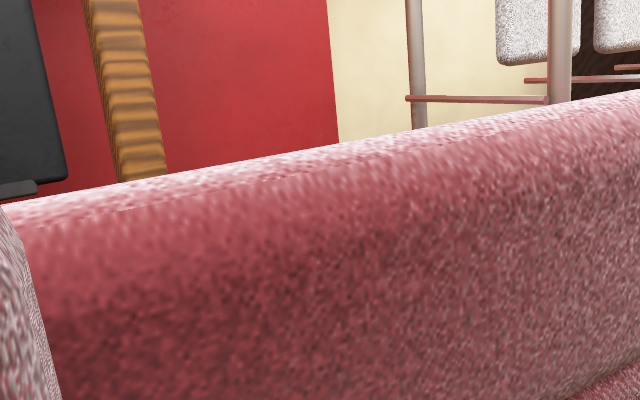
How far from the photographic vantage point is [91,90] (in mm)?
1897

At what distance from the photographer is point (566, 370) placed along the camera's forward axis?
64.3 centimetres

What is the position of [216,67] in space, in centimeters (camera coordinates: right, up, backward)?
(-41.1, 52.6, -209.8)

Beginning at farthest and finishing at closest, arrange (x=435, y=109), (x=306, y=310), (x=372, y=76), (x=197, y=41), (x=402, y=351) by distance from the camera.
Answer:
(x=435, y=109) → (x=372, y=76) → (x=197, y=41) → (x=402, y=351) → (x=306, y=310)

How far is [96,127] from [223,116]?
1.583 ft

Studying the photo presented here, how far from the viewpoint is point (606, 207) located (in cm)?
62.4

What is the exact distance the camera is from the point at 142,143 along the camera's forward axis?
139.8cm

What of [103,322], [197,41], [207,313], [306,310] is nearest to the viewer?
[103,322]

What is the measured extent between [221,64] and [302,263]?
180.9 cm

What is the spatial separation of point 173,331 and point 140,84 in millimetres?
1113

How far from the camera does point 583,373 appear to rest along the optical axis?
66.5 cm

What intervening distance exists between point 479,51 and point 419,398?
9.027 ft

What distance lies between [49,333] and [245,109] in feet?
6.211

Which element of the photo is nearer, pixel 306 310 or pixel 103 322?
pixel 103 322

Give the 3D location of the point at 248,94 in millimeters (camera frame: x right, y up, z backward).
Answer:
(-295, 436, -2180)

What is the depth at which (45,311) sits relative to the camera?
35.4 centimetres

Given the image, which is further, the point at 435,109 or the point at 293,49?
the point at 435,109

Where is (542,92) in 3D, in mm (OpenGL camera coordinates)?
(1372, 663, -3255)

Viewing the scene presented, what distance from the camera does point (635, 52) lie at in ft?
5.301

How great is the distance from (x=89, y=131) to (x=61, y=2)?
44.4cm

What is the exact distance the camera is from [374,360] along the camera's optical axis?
1.619ft

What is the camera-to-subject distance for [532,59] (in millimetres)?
1043

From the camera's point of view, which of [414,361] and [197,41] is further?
[197,41]
